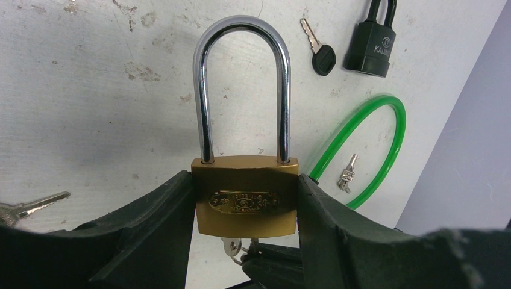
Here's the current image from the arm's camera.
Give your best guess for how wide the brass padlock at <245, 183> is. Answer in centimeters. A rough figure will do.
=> 5 cm
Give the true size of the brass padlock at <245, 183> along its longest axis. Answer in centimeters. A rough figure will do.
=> I'd put the brass padlock at <245, 183> at 11 cm.
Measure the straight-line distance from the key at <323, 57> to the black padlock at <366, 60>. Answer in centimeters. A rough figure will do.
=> I get 5 cm.
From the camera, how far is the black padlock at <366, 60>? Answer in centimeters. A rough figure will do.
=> 26 cm, roughly.
